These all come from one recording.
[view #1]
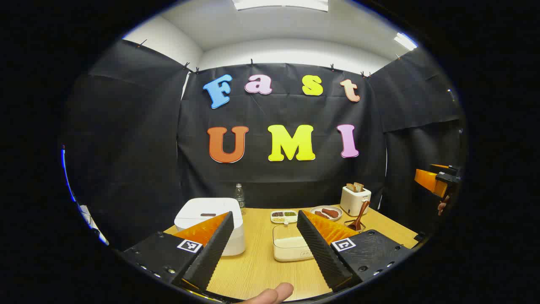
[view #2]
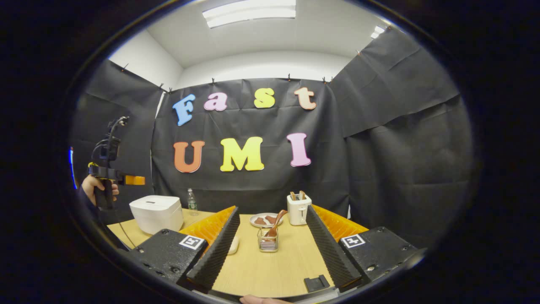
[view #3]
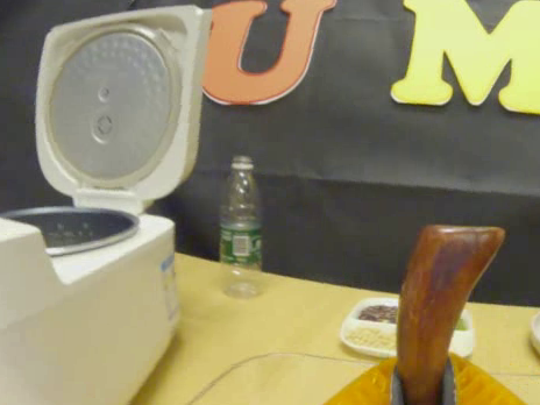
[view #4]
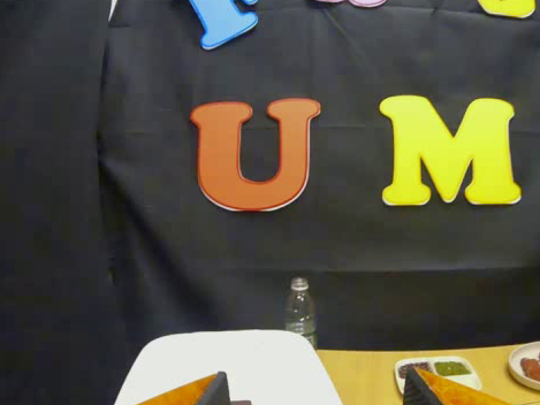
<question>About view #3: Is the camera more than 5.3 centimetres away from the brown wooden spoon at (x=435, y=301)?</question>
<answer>yes</answer>
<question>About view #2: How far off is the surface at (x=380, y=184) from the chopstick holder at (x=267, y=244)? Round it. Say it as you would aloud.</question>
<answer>eighty-two centimetres</answer>
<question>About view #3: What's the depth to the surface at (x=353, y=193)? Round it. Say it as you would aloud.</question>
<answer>sixty-seven centimetres</answer>
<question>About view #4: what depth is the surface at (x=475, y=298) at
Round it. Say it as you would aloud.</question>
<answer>seventy-three centimetres</answer>
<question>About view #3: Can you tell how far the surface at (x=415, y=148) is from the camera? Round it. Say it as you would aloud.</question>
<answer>sixty-two centimetres</answer>
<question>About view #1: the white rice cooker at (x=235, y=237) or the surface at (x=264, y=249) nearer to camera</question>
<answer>the white rice cooker at (x=235, y=237)</answer>
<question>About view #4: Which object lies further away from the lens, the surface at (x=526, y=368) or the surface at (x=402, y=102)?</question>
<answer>the surface at (x=402, y=102)</answer>
